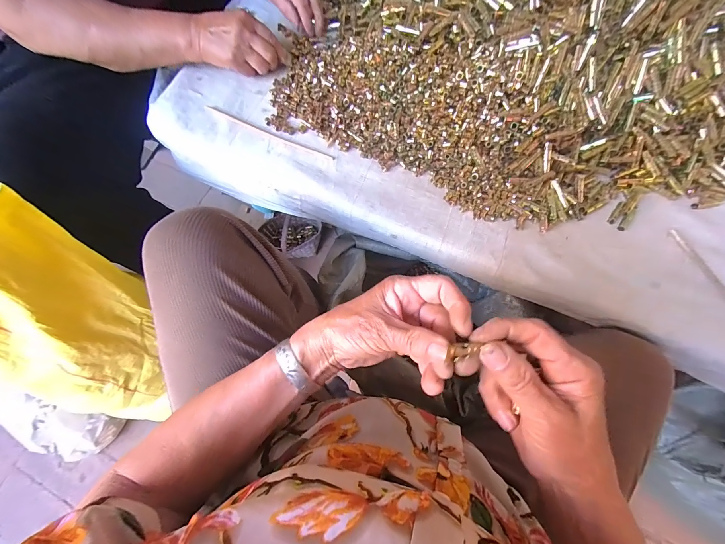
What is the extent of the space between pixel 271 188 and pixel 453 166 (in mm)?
267

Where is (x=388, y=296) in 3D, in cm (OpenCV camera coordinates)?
(2.2, 2.0, 25.8)

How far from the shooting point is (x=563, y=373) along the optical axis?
0.21m

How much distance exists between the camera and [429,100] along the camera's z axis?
440mm

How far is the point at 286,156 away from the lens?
1.484 ft

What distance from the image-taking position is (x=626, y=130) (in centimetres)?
43.2

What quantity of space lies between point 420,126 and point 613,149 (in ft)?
0.88

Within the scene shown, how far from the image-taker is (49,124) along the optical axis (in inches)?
19.72

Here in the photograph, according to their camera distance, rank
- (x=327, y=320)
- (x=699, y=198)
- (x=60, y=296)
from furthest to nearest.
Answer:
(x=699, y=198) → (x=60, y=296) → (x=327, y=320)

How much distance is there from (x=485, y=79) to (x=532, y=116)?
0.274 ft

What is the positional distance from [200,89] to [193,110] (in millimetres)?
47

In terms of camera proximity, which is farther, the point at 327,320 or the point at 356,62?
the point at 356,62

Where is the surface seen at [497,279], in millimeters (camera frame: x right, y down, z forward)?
(177, 10, 403)

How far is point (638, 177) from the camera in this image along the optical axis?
1.429 feet

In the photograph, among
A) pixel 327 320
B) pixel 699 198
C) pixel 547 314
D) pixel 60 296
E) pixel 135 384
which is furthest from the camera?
pixel 547 314

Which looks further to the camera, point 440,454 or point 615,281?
point 615,281

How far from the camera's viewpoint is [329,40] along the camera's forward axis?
0.54 meters

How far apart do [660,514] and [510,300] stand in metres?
0.78

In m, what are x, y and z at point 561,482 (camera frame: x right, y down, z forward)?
(0.133, 0.140, 0.205)

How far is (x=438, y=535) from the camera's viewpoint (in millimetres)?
172

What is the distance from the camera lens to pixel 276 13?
0.57m

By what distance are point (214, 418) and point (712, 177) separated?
0.69 m

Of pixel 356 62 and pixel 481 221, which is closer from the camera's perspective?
pixel 481 221
